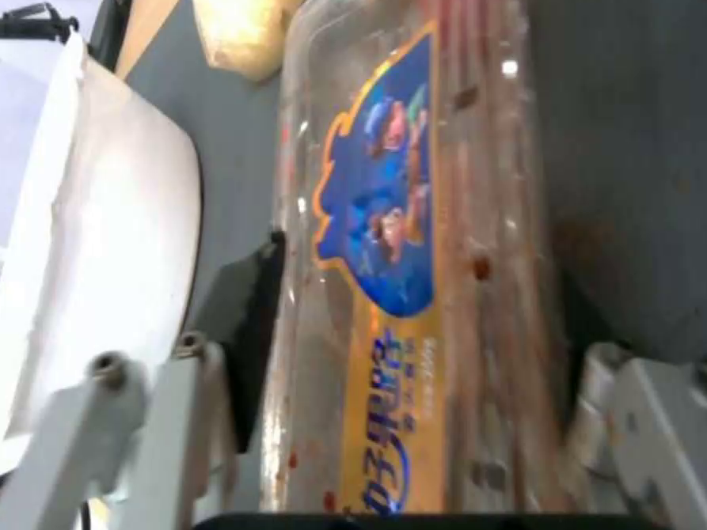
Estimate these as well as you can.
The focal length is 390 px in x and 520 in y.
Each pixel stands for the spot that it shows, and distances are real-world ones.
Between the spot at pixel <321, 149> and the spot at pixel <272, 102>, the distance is 5.3 in.
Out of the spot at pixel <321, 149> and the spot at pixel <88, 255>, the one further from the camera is the spot at pixel <88, 255>.
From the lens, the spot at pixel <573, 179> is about 4.6 in away.
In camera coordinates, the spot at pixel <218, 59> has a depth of 9.5 in.
